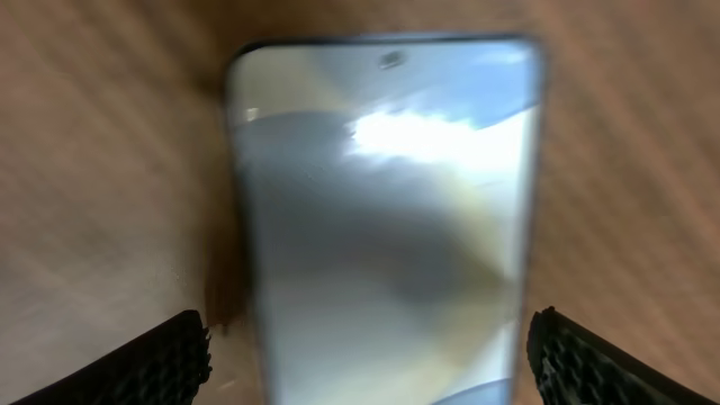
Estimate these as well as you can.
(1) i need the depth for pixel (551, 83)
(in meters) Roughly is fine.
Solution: Looks like 0.10 meters.
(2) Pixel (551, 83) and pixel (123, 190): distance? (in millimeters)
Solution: Somewhere around 115 millimeters.
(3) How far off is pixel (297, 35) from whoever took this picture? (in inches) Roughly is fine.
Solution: 3 inches or so.
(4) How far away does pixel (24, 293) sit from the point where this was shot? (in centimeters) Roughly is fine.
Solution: It's about 9 centimeters away.
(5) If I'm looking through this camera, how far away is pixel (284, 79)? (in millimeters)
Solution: I'd estimate 88 millimeters.
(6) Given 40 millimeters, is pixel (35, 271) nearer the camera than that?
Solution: No.
